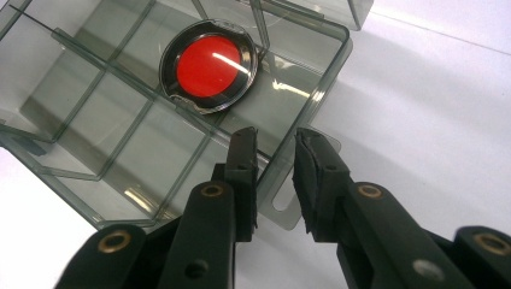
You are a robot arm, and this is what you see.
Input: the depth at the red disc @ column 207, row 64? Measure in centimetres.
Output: ~15.6cm.
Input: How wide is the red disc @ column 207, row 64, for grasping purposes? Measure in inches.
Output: ~1.5in.
